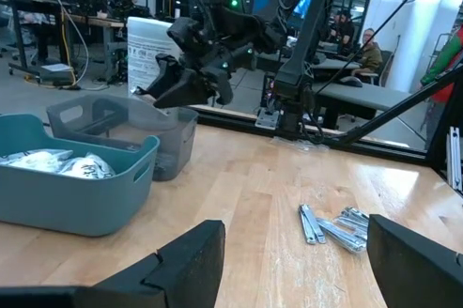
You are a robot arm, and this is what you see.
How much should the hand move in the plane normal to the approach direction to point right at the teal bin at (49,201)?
left: 22.4 cm and down: 7.2 cm
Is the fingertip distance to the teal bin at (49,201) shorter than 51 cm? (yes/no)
yes
